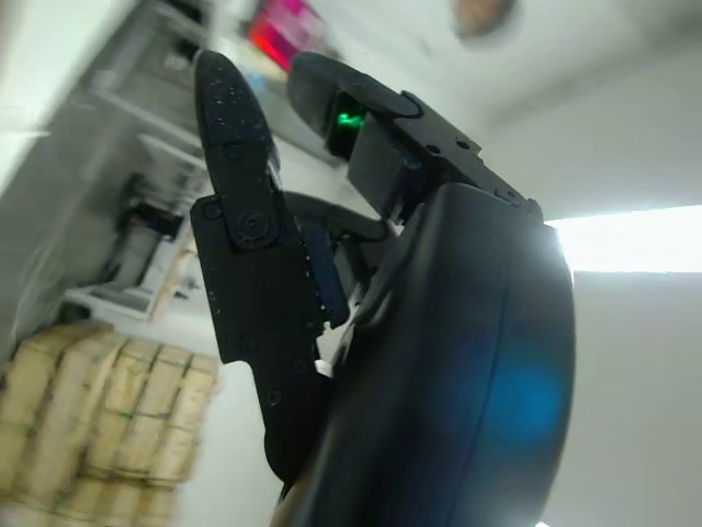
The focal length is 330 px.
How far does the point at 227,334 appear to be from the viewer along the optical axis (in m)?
0.069
